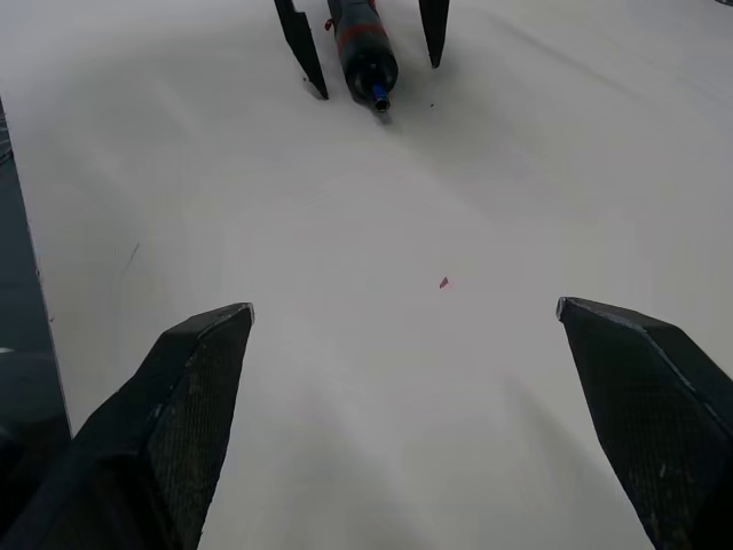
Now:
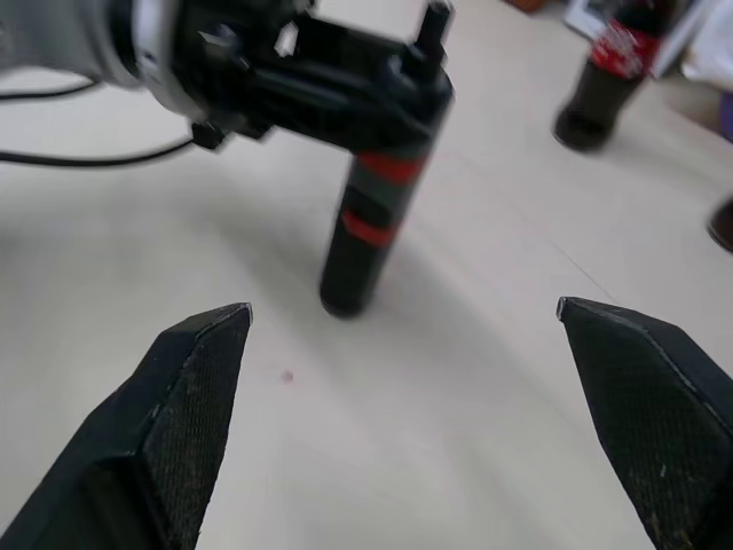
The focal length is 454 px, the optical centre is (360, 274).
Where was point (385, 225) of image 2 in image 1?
moved
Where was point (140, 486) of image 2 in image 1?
on the gripper
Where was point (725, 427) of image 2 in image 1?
on the gripper
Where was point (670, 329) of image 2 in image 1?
on the gripper
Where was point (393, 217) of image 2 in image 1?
moved
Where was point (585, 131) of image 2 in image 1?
out of view
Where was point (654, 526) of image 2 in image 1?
on the gripper
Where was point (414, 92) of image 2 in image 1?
out of view
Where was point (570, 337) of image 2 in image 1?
on the gripper
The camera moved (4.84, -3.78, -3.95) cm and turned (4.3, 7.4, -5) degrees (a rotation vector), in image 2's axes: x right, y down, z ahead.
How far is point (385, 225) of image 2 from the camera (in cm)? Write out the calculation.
Same point in image 1: it moved, so can't triangulate
Estimated depth ≈ 21.9 cm
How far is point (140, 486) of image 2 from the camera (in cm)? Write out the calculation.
Same point in image 1: it moves with the camera, so can't triangulate
Estimated depth ≈ 5.7 cm
